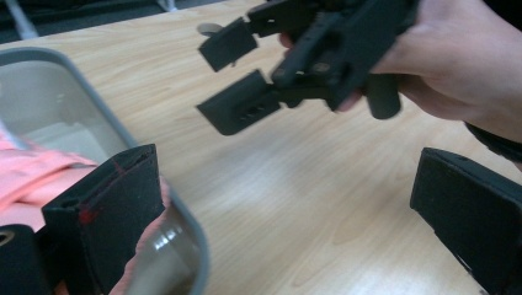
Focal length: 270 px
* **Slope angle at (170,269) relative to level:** 1°
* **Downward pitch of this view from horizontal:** 50°
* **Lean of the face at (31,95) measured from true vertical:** 3°
